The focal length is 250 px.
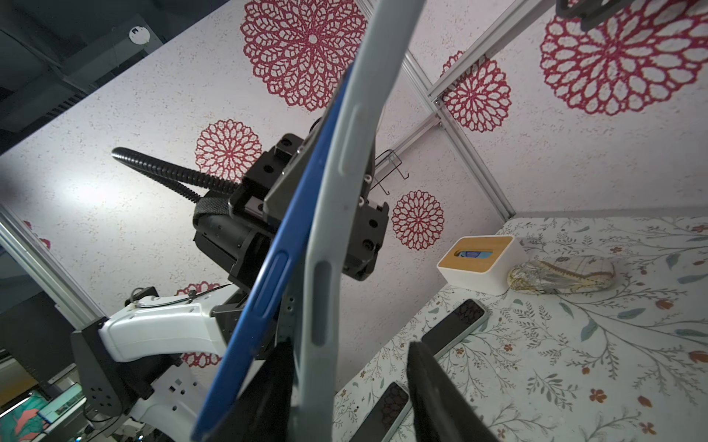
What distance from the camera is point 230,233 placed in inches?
8.65

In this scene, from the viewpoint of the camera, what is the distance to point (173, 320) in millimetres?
276

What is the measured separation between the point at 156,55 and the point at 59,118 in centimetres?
26.6

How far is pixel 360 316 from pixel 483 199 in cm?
51.8

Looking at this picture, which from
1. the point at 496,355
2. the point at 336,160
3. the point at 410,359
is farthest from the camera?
the point at 496,355

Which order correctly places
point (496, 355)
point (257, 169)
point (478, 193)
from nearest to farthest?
point (257, 169) < point (496, 355) < point (478, 193)

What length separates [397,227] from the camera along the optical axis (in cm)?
74.2

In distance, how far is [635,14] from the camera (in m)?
0.347

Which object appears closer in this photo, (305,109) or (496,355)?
(496,355)

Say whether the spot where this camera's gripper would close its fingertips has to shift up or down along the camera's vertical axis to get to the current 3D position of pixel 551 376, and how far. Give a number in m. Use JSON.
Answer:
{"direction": "down", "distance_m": 0.161}

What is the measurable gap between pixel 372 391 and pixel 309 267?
0.608 metres

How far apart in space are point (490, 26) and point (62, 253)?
1063 mm

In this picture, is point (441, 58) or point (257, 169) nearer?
point (257, 169)

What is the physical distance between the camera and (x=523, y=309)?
18.09 inches

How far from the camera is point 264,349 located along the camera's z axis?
10.5 cm

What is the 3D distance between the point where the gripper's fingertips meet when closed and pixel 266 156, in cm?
13.5

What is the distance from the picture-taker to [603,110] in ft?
1.444

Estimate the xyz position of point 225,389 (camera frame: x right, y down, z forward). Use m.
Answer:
(-0.034, 0.044, 0.067)

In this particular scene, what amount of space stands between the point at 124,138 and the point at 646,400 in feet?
3.354

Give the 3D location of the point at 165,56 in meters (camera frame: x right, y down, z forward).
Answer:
(-0.482, -0.383, 0.635)

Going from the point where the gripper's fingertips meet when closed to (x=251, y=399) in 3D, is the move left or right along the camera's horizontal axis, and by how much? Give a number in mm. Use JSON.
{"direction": "left", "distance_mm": 26}

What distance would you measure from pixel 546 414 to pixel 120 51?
3110mm

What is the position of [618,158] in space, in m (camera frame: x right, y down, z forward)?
(0.503, -0.100, 0.465)

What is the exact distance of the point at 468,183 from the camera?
0.787 m

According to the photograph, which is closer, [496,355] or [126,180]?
[496,355]

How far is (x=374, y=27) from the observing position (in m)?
0.063

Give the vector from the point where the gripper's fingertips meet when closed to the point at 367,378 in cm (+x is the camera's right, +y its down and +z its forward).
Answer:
(3.7, 32.1, 50.6)
